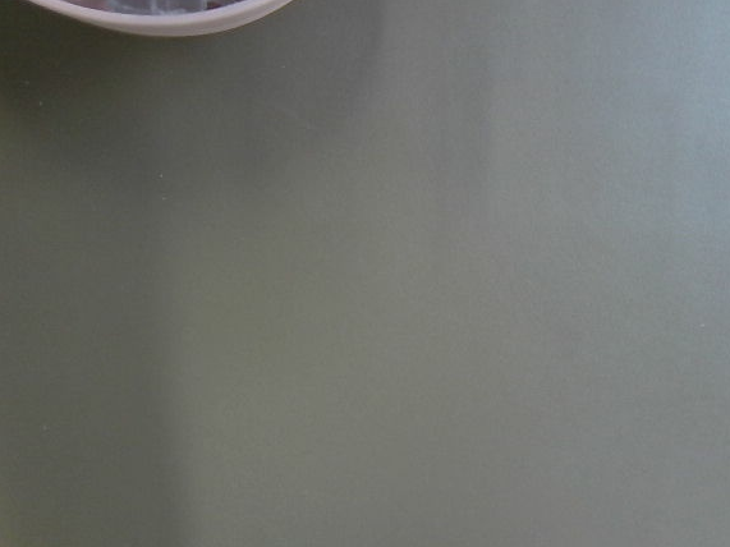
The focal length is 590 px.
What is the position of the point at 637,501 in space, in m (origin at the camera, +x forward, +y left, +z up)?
(0.355, -0.164, -0.137)

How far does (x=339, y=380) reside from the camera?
0.324 metres

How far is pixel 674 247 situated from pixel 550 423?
0.126 meters

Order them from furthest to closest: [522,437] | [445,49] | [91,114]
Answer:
[522,437] > [445,49] > [91,114]

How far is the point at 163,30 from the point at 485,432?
26.0cm

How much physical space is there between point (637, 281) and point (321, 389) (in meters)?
0.192

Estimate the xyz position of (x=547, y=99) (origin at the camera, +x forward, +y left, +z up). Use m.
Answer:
(0.326, -0.101, 0.097)

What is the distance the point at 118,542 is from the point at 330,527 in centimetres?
11.3

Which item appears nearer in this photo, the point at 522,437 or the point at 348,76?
the point at 348,76

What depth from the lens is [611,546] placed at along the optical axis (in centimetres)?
35.5

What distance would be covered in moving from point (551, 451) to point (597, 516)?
5.2 cm

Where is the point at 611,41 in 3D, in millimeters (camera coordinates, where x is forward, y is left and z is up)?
(328, -138, 130)

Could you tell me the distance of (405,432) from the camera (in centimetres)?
33.2

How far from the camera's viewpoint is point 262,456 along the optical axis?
12.68 inches

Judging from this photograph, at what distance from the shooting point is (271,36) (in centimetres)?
30.4

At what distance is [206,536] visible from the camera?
32.1 cm

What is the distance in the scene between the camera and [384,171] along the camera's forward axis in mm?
318

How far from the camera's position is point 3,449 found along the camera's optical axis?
30.3cm

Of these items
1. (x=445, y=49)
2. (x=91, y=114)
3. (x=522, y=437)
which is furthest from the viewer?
(x=522, y=437)

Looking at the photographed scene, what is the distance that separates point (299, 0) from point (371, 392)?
0.694 ft

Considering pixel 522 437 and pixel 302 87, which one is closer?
pixel 302 87

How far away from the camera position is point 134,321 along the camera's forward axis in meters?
0.307

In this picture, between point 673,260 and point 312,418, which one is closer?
point 312,418
